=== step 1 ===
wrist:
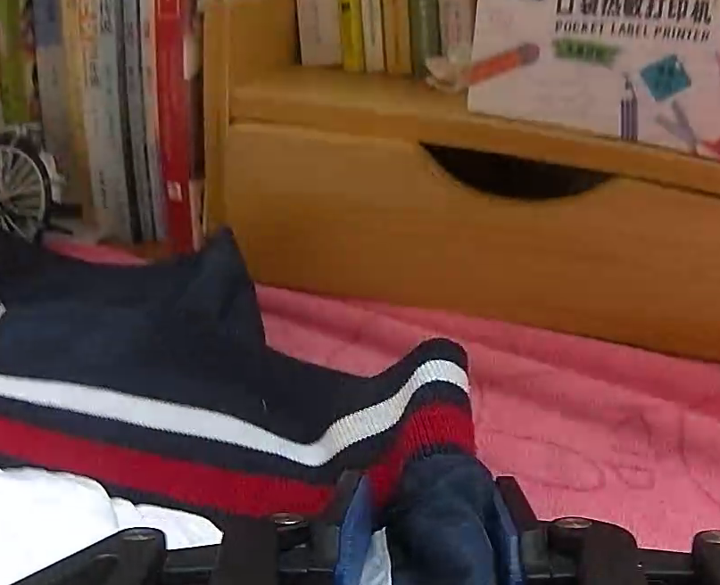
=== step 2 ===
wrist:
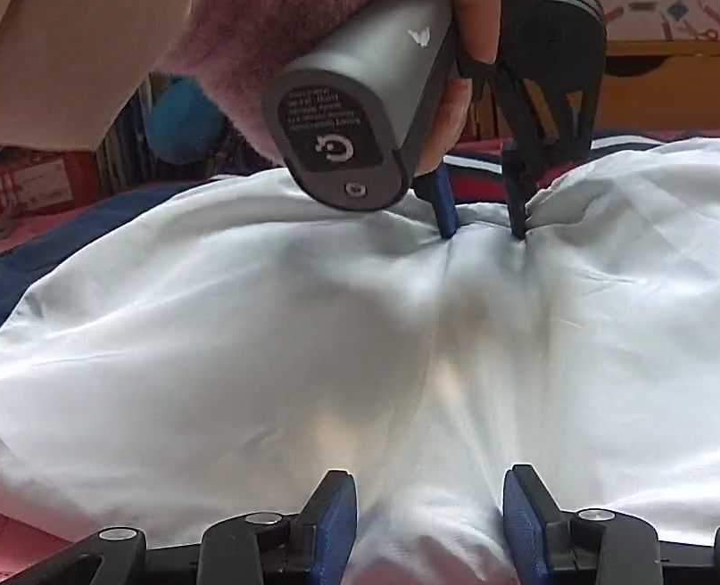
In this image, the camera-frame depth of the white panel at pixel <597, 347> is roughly 0.193 metres.
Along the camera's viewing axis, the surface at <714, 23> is 0.481 metres out.
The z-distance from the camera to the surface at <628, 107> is 0.519 metres.
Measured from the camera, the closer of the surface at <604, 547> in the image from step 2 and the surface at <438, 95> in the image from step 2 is the surface at <604, 547> in the image from step 2.
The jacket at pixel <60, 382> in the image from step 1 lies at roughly 0.185 metres from the camera.
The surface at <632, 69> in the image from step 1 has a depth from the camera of 0.218 metres.
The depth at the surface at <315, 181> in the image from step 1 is 0.262 metres.
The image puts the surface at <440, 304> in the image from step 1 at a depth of 0.269 metres.
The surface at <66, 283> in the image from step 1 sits 0.245 metres from the camera.
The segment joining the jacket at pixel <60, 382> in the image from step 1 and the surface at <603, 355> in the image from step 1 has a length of 0.193 metres.
